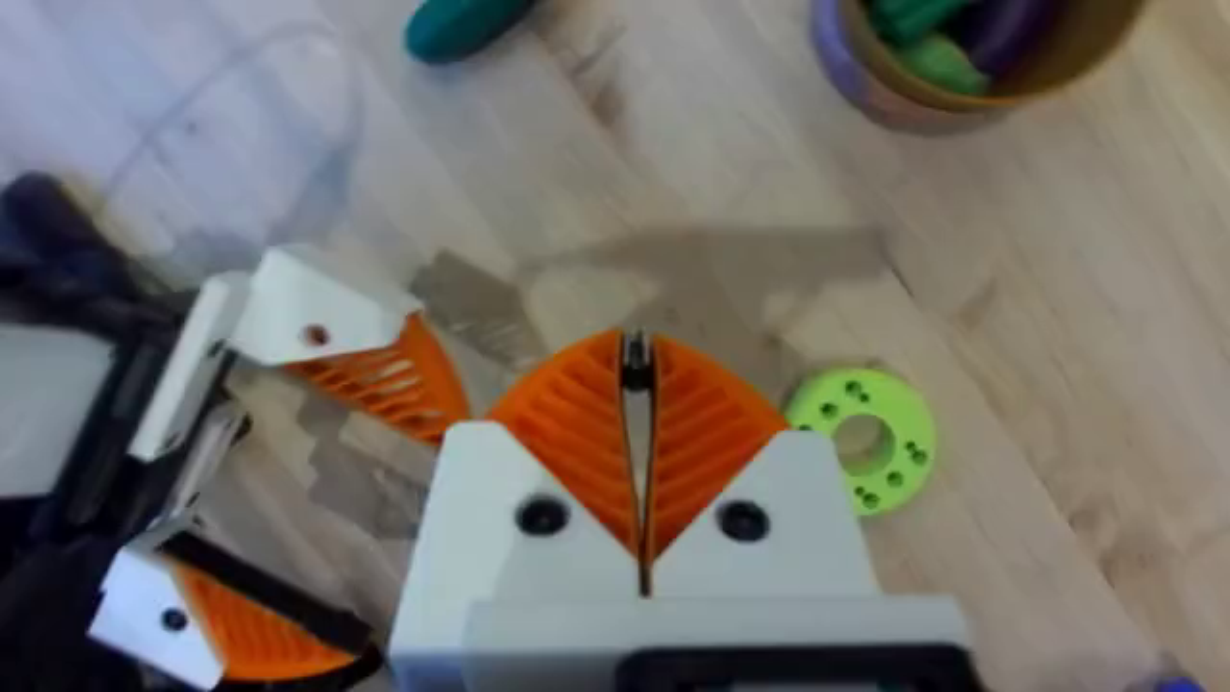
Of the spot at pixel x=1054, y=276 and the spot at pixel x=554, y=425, the spot at pixel x=554, y=425 is higher.
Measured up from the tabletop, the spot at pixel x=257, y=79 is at 0.0 cm.
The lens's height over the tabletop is 43.6 cm.
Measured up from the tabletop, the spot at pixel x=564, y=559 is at 33.6 cm.
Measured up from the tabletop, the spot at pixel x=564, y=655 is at 36.0 cm.
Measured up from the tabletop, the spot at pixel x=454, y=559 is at 33.8 cm.
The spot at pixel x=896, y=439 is 2.3 cm above the tabletop.
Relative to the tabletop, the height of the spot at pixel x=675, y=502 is 31.7 cm.
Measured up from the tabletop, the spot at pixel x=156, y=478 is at 18.9 cm.
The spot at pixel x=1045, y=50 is 5.0 cm above the tabletop.
